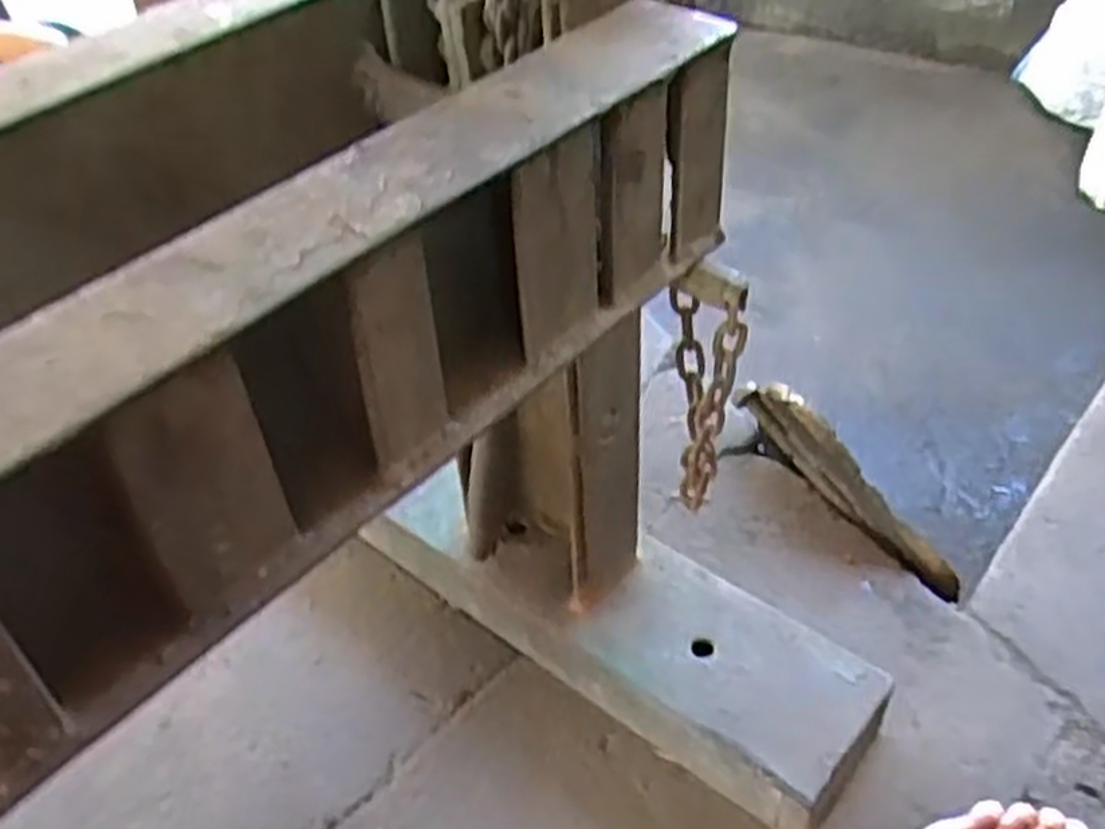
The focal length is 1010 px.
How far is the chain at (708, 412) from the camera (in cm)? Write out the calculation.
Opposite edges: (691, 296), (701, 506)
Real span ≈ 12.8 cm
Span in the image = √((701 - 691)² + (506 - 296)²) = 210 px
Distance = focal length · real span / span in the image = 1010 · 12.8 / 210 = 61.6 cm
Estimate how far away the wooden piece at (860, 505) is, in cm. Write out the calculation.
Opposite edges: (747, 383), (959, 595)
Real span ≈ 27.9 cm
Span in the image = √((959 - 747)² + (595 - 383)²) = 300 px
Distance = focal length · real span / span in the image = 1010 · 27.9 / 300 = 93.9 cm
